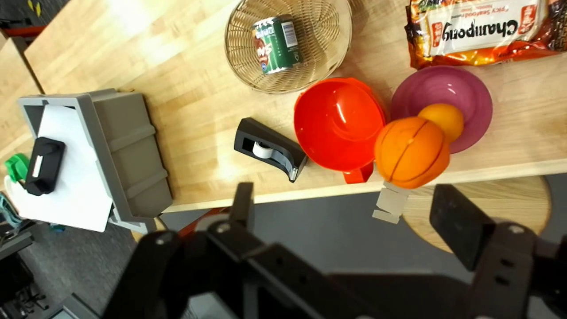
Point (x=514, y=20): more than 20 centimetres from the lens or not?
Yes
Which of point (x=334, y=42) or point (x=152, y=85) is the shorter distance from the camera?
Point (x=334, y=42)
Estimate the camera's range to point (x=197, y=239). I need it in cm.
11.4 centimetres
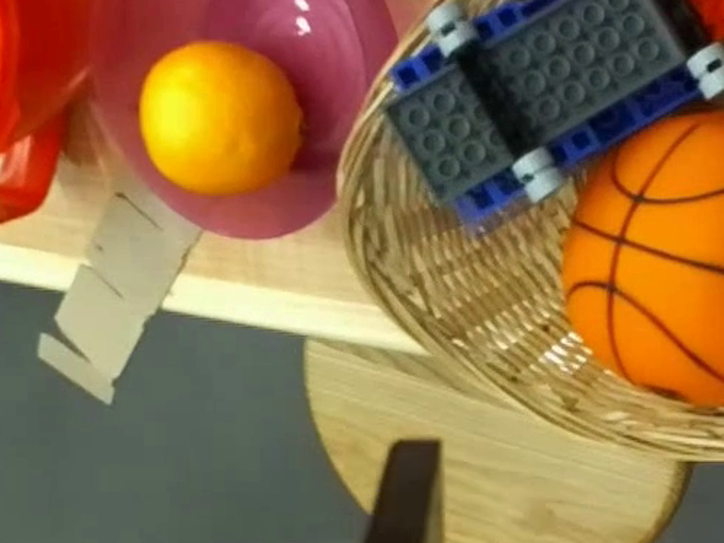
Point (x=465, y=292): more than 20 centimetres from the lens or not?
Yes
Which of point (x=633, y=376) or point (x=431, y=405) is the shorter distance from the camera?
Point (x=633, y=376)
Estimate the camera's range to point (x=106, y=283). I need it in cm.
52.2 centimetres
